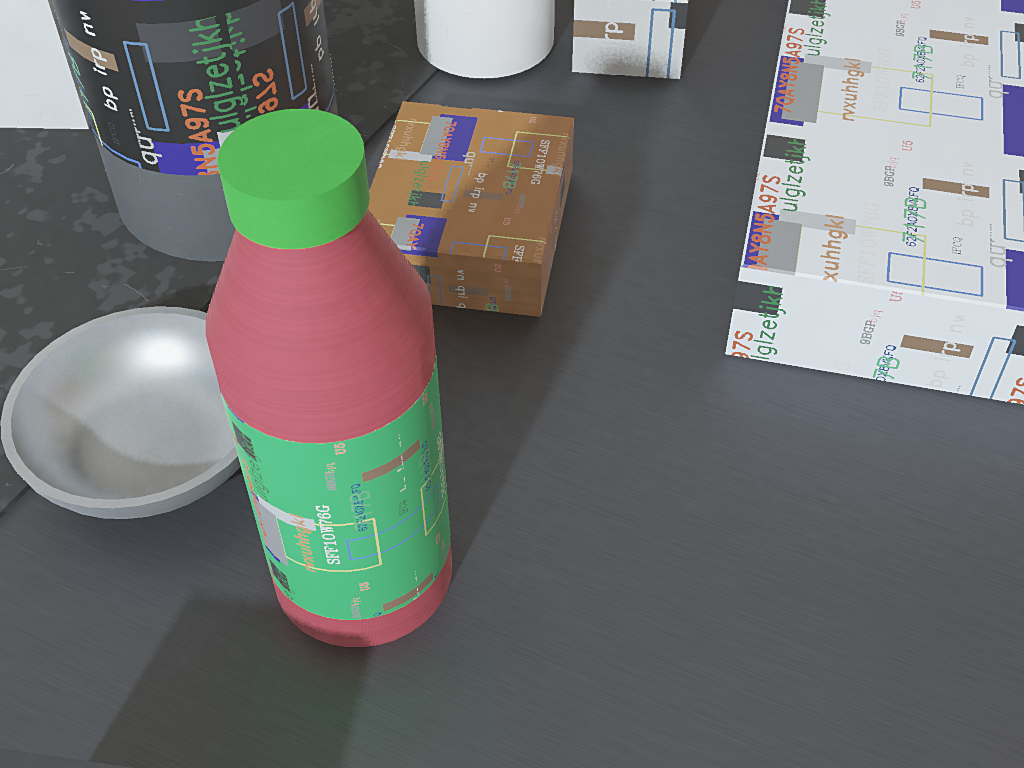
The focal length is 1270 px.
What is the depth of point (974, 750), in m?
0.338
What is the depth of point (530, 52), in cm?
53.5
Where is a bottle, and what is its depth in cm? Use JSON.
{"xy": [330, 384], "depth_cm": 27.8}
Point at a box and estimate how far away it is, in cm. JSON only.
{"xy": [476, 201], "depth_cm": 44.6}
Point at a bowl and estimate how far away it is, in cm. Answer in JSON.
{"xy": [122, 416], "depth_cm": 40.9}
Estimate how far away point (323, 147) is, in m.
0.262
